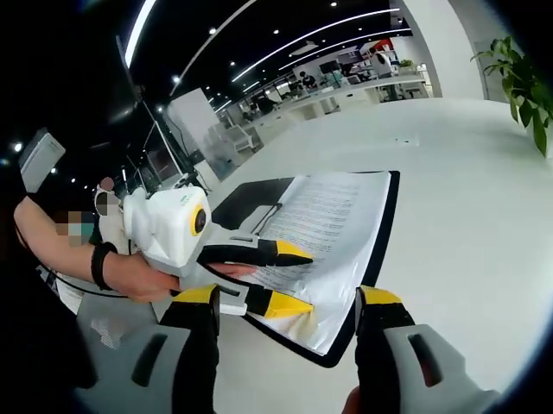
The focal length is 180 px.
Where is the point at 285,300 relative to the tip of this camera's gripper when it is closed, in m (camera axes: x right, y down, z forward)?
(-0.002, 0.022, 0.031)

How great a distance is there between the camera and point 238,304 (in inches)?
5.61

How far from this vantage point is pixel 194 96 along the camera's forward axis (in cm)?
372.5

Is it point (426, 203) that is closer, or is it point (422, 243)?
point (422, 243)

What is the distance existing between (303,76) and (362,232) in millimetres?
5435

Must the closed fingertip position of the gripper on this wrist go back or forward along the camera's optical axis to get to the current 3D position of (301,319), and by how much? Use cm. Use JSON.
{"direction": "forward", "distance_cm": 3.3}

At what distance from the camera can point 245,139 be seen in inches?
122.86

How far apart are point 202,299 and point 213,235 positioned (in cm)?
11.8

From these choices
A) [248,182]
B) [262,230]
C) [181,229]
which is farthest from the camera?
[248,182]

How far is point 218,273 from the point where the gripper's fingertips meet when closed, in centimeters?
8.0

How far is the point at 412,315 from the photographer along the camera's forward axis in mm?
117

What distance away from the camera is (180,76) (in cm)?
273.9

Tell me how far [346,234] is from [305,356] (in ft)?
0.517

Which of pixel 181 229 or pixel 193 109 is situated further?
pixel 193 109

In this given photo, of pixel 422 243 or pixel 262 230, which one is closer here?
pixel 422 243

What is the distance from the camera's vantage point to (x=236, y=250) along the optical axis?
19.5 cm

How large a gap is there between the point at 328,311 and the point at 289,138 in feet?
2.680

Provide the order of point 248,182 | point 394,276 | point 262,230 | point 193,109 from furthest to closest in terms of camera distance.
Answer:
point 193,109, point 248,182, point 262,230, point 394,276

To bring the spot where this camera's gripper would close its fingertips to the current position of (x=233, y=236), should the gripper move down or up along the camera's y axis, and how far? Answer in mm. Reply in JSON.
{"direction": "up", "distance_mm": 32}

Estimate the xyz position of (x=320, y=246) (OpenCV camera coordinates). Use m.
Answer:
(0.048, 0.047, 0.233)

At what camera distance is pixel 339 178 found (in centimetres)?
33.7

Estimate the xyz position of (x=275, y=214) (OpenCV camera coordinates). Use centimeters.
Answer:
(-1.5, 0.6, 34.2)

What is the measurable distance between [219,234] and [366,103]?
2365 mm

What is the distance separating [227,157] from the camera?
3.788m

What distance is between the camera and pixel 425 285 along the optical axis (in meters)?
0.130

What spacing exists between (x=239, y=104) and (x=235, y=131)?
1.902 metres

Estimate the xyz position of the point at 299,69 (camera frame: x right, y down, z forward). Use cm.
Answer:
(45.0, -397.6, 397.8)
